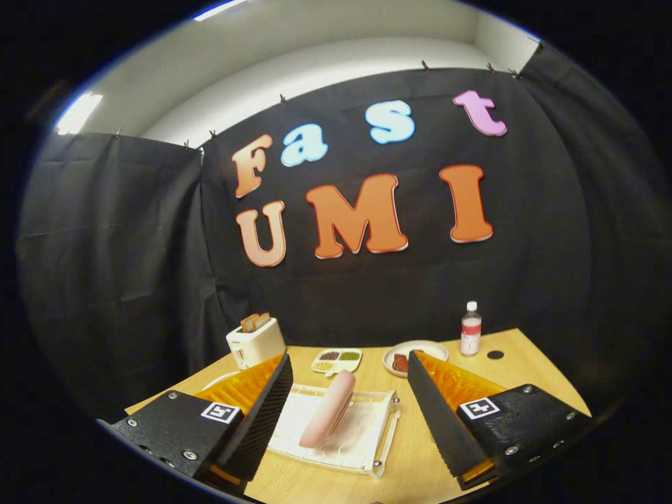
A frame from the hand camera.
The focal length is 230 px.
Weighing the table at pixel column 523, row 371 against the toaster at pixel column 255, row 341 for camera distance, the nearer is the table.
The distance from the camera to the bottle at pixel column 471, row 329 is 0.494 metres.
The distance between the lens and the surface at column 284, row 270 is 0.908 metres.
